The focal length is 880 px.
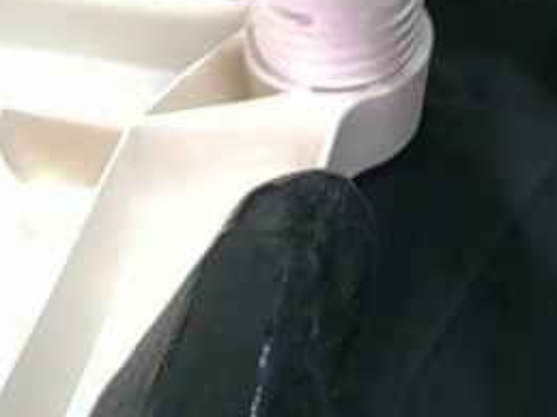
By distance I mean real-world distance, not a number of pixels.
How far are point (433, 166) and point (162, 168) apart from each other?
0.271 feet

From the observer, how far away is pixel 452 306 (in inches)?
9.19

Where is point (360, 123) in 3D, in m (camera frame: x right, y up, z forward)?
(0.022, 0.022, 0.227)

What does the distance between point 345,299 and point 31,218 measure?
0.170 m

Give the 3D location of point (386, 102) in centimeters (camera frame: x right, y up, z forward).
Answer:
(2.8, 2.8, 22.8)

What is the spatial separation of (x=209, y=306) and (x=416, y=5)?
0.537 feet

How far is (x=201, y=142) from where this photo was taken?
8.81 inches

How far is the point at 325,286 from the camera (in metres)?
0.074

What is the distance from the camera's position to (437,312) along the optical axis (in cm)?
23.3

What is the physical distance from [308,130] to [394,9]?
1.44 inches

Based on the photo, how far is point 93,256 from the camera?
0.700 feet

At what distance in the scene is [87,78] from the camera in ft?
0.852

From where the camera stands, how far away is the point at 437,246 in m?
0.245

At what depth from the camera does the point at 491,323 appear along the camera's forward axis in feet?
0.752

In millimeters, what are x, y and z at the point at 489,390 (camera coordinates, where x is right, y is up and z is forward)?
(53, -46, 219)

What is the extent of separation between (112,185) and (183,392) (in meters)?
0.159

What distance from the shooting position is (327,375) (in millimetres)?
72
